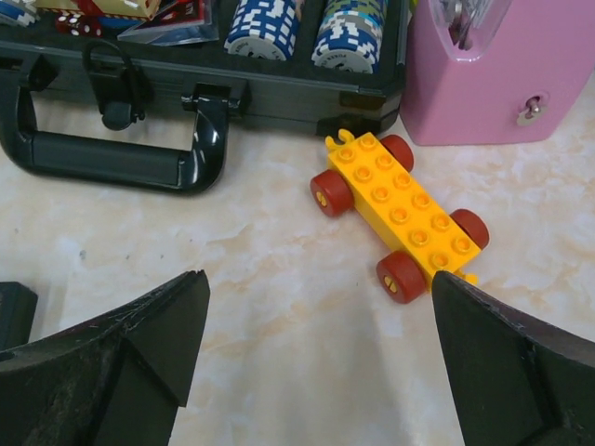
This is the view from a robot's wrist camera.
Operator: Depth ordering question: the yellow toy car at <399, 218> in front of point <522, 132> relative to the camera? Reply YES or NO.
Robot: YES
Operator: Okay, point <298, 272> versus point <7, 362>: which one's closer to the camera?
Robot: point <7, 362>
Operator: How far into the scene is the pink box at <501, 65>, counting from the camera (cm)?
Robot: 21.8 cm
